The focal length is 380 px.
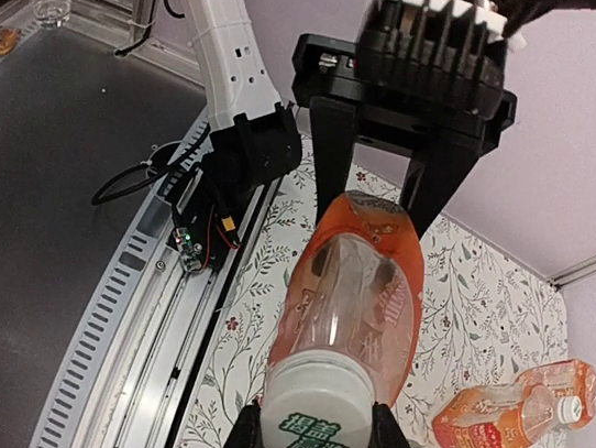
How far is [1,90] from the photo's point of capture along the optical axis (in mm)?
392

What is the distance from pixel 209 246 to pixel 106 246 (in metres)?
0.120

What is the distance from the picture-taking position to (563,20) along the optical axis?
1.143 feet

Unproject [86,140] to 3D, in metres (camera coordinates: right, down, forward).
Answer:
(-0.272, -0.107, 0.422)

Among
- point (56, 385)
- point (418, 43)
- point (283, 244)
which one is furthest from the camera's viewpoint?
point (283, 244)

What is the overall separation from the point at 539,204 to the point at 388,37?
0.696 metres

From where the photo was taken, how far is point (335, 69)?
0.472 feet

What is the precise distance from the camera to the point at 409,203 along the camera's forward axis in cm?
15.3

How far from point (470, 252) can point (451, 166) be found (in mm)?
542

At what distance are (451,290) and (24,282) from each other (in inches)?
23.21

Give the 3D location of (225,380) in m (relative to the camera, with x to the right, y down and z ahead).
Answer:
(-0.078, 0.166, 0.373)

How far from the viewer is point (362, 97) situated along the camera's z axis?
0.142 m

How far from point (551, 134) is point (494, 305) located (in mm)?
309

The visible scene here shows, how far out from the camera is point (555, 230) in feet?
2.123

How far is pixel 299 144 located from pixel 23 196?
0.327m

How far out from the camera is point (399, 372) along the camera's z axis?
120 mm

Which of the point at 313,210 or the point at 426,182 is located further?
the point at 313,210

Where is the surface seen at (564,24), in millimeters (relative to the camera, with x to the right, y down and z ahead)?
(343, -261, 353)

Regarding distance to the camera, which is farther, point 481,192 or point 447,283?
point 481,192

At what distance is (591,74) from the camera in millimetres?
386

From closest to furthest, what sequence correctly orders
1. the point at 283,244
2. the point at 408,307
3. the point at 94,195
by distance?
the point at 408,307 < the point at 94,195 < the point at 283,244

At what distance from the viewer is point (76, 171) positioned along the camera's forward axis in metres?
0.400

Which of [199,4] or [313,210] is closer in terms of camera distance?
[199,4]
